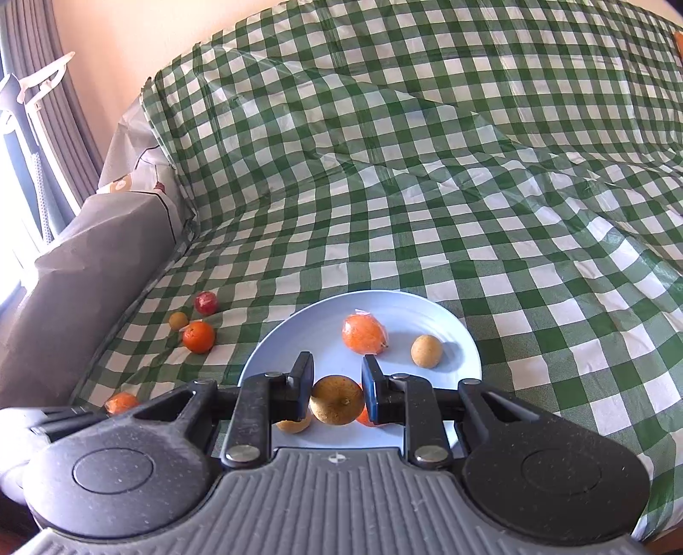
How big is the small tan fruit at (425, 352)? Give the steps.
Physical span ≈ 2.7 cm
Endpoints: (420, 367), (432, 336)
Span in pixels = √((432 - 420)² + (367 - 336)²) = 33 px
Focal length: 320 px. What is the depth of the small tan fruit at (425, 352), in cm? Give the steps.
Depth = focal length · physical span / span in pixels = 320 · 2.7 / 33 = 26.2 cm
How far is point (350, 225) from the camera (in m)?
0.485
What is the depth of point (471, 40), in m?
0.449
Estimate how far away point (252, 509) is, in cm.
4.2
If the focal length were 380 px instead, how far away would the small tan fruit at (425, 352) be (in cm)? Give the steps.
Depth = focal length · physical span / span in pixels = 380 · 2.7 / 33 = 31.1 cm
